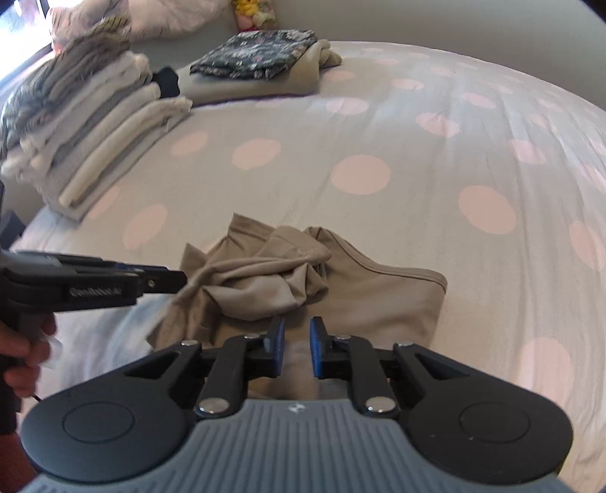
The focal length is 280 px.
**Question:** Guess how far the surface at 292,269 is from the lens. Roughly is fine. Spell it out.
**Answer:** Eighteen centimetres.

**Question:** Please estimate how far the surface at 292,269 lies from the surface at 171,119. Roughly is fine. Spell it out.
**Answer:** Fifty-one centimetres.

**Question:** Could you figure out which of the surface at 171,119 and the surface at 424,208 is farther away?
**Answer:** The surface at 171,119.

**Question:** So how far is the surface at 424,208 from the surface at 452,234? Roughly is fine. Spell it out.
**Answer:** Four centimetres.

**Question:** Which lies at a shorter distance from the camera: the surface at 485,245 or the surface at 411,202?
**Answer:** The surface at 485,245.

